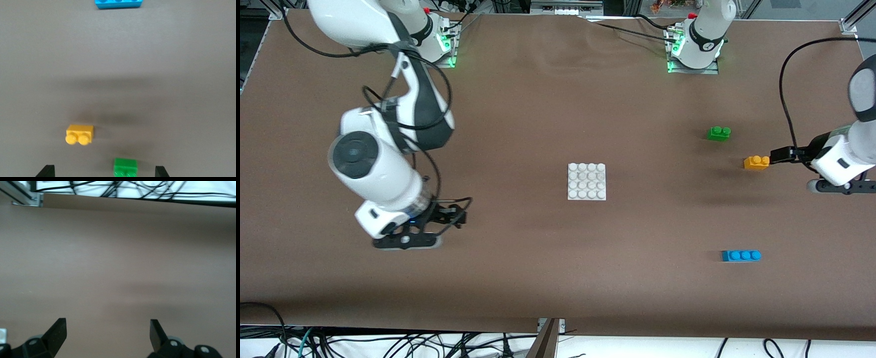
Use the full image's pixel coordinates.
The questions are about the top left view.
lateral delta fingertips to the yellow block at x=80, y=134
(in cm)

For the yellow block at x=80, y=134: 8.1 cm to the left.

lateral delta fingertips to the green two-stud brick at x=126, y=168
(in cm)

For the green two-stud brick at x=126, y=168: 3.6 cm to the right.

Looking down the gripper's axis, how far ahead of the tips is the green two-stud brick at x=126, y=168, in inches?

11.0 in more.

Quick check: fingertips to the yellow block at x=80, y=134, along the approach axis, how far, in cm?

The yellow block at x=80, y=134 is 25.9 cm ahead.

